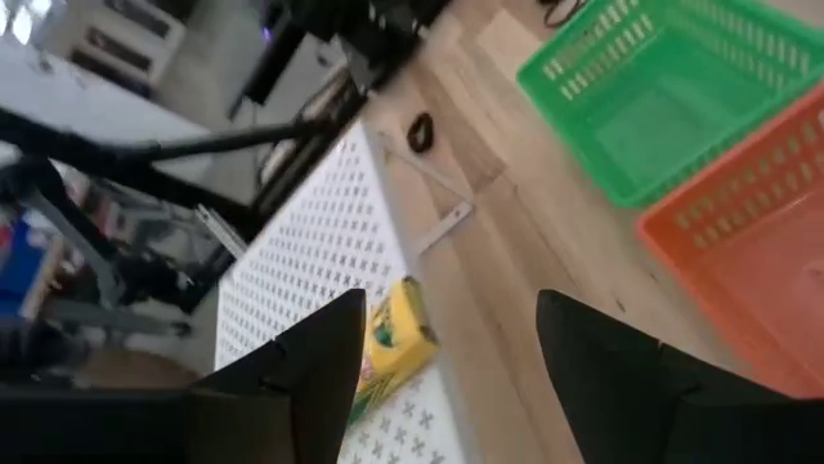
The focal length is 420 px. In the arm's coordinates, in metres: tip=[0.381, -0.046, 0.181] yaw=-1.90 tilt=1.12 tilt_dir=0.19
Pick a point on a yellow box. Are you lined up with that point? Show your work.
Yellow box: pixel (399, 340)
Going straight down, the gripper lands at: (684, 398)
Gap right in the picture ≈ -0.062 m
Gap up in the picture ≈ 0.012 m
Picture right, in the arm's axes = (cos(yaw), sin(yaw)) = (cos(-1.90), sin(-1.90)) = (-0.323, -0.946)
Picture up, in the arm's axes = (-sin(yaw), cos(yaw)) = (0.946, -0.323)
Move = gap right · picture right + gap up · picture up = -0.062 · (-0.323, -0.946) + 0.012 · (0.946, -0.323) = (0.031, 0.055) m
New position = tip + move = (0.381, -0.046) + (0.031, 0.055) = (0.412, 0.009) m
Distance to move = √(0.031² + 0.055²) = 0.063 m
Lined up (within 0.02 m)? 0.063 ≥ 0.02, so no
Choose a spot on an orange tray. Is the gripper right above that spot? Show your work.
Orange tray: pixel (734, 230)
Going straight down, the gripper lands at: (684, 398)
Gap right in the picture ≈ 0.052 m
Gap up in the picture ≈ 0.081 m
Picture right, in the arm's axes = (cos(yaw), sin(yaw)) = (cos(-1.90), sin(-1.90)) = (-0.323, -0.946)
Picture up, in the arm's axes = (-sin(yaw), cos(yaw)) = (0.946, -0.323)
Move = gap right · picture right + gap up · picture up = 0.052 · (-0.323, -0.946) + 0.081 · (0.946, -0.323) = (0.060, -0.075) m
New position = tip + move = (0.381, -0.046) + (0.060, -0.075) = (0.441, -0.121) m
Distance to move = √(0.060² + (-0.075)²) = 0.096 m
Lined up (within 0.02 m)? 0.096 ≥ 0.02, so no
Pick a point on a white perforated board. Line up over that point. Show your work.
White perforated board: pixel (327, 246)
Going straight down, the gripper lands at: (684, 398)
Gap right in the picture ≈ -0.147 m
Gap up in the picture ≈ 0.096 m
Picture right, in the arm's axes = (cos(yaw), sin(yaw)) = (cos(-1.90), sin(-1.90)) = (-0.323, -0.946)
Picture up, in the arm's axes = (-sin(yaw), cos(yaw)) = (0.946, -0.323)
Move = gap right · picture right + gap up · picture up = -0.147 · (-0.323, -0.946) + 0.096 · (0.946, -0.323) = (0.138, 0.108) m
New position = tip + move = (0.381, -0.046) + (0.138, 0.108) = (0.519, 0.062) m
Distance to move = √(0.138² + 0.108²) = 0.175 m
Lined up to begin with (within 0.02 m)? 0.175 ≥ 0.02, so no
